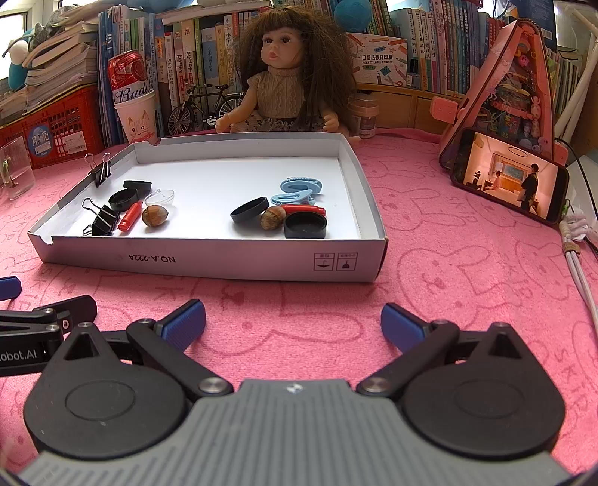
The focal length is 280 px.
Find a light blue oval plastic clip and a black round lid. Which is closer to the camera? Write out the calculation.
Light blue oval plastic clip: pixel (291, 184), depth ~ 26.8 cm
Black round lid: pixel (254, 208), depth ~ 22.5 cm
Depths: 22.5 < 26.8
Closer to the camera: black round lid
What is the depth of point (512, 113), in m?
0.261
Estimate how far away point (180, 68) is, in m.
0.434
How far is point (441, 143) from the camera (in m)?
0.358
